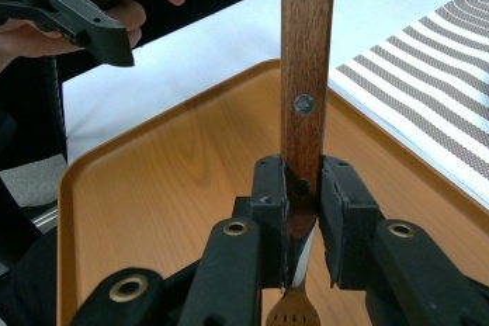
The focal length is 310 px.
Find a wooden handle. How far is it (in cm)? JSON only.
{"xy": [307, 3], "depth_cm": 7.8}
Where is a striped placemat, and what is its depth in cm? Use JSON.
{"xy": [419, 82], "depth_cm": 28.5}
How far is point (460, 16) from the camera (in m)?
0.333
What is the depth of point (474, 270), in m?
0.172
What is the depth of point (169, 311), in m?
0.060
